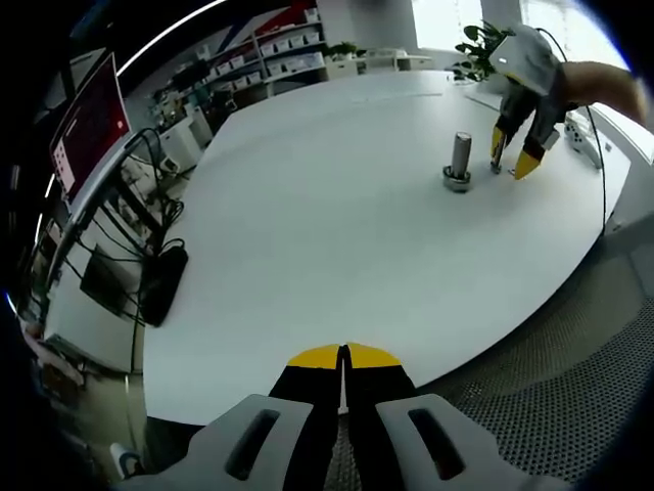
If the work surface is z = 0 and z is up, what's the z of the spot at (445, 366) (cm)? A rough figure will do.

0cm

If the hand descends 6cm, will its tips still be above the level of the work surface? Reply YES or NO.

NO

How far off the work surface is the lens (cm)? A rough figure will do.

16cm

